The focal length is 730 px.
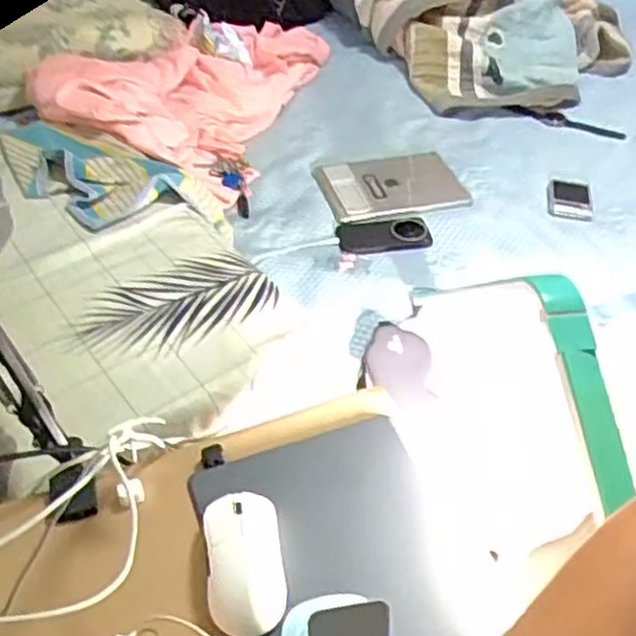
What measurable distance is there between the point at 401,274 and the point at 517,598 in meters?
0.51

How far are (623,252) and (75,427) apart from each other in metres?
0.92

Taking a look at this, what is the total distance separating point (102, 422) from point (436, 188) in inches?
30.06

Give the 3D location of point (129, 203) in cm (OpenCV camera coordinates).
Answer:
(-27.6, -16.7, 106.9)

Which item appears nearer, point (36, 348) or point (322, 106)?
point (36, 348)

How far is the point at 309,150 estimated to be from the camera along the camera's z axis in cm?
136.2

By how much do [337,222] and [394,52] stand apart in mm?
690

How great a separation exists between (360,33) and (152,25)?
0.49 meters

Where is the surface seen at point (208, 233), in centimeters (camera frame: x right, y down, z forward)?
(-15.6, -12.0, 104.0)

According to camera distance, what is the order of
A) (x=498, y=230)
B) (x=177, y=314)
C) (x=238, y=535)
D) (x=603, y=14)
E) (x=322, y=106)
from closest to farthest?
(x=238, y=535) → (x=177, y=314) → (x=498, y=230) → (x=322, y=106) → (x=603, y=14)

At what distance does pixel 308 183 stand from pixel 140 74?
412 millimetres

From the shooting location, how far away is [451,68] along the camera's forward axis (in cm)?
153.2

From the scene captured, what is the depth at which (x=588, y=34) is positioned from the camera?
164.5 centimetres

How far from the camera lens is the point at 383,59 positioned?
66.48 inches

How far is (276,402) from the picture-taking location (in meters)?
0.84

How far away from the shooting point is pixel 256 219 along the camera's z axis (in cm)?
122.5

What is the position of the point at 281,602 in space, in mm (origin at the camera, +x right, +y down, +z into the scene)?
(-29, 227, 576)

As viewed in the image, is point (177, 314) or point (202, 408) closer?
point (202, 408)

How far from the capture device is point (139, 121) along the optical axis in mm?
1222

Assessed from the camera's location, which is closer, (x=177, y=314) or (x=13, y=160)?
(x=177, y=314)

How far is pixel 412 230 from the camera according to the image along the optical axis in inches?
47.17

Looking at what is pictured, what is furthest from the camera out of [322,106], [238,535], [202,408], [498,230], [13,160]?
[322,106]

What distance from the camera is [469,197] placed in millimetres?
1284
